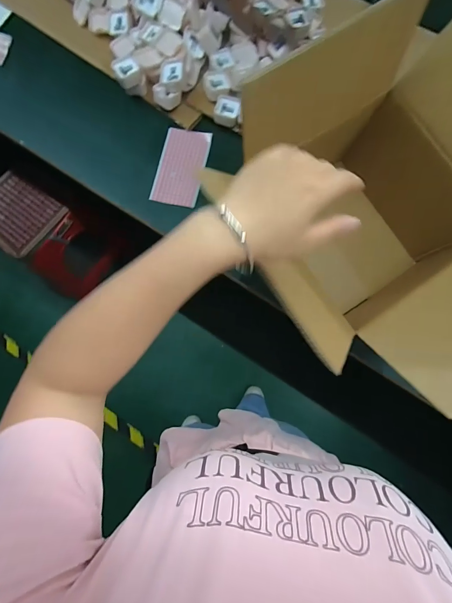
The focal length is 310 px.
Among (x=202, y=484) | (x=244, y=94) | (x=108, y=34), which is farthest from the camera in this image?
(x=108, y=34)

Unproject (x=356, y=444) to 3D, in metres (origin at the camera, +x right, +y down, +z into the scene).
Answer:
(0.476, 0.521, 1.142)

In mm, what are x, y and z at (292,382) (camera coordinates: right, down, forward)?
(274, 334, 1285)

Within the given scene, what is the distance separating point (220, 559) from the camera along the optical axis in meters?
0.186

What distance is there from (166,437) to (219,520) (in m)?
0.313

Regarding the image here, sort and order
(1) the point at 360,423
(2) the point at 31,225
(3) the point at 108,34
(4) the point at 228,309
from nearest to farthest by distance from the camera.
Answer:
(3) the point at 108,34
(2) the point at 31,225
(1) the point at 360,423
(4) the point at 228,309

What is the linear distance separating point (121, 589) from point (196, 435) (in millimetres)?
319

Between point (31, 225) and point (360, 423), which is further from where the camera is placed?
point (360, 423)

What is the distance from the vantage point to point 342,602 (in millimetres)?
174

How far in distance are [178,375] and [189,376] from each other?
0.146 feet

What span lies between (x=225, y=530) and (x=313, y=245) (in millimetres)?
217

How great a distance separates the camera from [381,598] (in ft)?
0.582

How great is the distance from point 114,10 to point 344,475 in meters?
1.059

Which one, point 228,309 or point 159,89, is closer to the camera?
point 159,89

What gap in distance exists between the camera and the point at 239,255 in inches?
9.49

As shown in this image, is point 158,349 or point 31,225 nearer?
point 31,225

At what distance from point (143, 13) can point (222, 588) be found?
3.280 ft

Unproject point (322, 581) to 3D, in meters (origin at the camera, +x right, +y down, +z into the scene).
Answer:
(0.056, 0.164, 0.183)

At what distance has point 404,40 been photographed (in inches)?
16.68

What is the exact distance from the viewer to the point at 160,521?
0.687 feet

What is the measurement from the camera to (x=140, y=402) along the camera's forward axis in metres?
1.319

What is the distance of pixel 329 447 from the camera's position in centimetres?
120.2

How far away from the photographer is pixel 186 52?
28.26 inches
